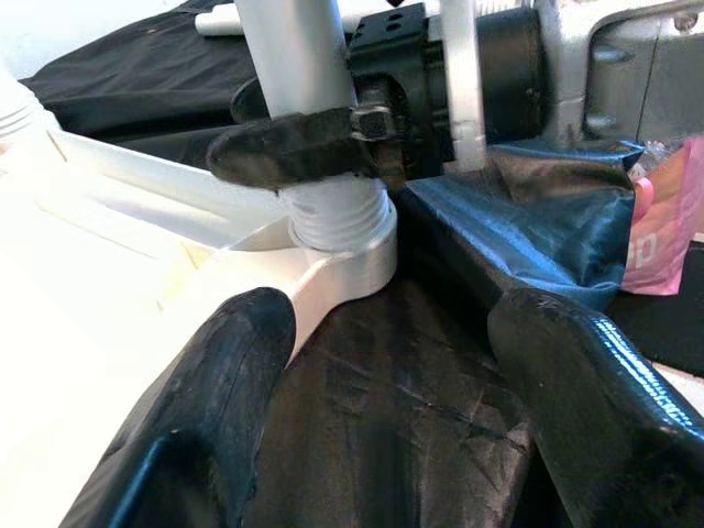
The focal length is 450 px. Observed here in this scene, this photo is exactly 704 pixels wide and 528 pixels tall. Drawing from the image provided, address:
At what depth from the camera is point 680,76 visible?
124mm

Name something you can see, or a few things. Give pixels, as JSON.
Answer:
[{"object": "pink packet", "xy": [659, 219]}]

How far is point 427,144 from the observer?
0.15 meters

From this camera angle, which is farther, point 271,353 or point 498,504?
point 498,504

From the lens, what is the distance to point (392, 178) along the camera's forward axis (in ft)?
0.50

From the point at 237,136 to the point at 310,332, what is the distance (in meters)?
0.09

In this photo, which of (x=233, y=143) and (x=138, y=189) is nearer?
(x=233, y=143)

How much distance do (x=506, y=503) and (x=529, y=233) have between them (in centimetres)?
11.5

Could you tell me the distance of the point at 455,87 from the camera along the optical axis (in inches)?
5.22

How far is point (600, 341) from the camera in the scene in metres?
0.07

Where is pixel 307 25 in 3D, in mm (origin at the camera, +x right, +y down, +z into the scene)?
(-15, -72, 132)

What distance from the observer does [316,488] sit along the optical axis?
0.15m

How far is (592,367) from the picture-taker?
0.07 metres

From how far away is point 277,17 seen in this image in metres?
0.13

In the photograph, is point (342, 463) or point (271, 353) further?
point (342, 463)

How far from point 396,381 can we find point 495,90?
0.360ft

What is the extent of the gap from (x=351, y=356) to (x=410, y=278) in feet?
0.16

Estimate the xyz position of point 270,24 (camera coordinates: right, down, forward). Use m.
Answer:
(-0.027, -0.074, 0.134)
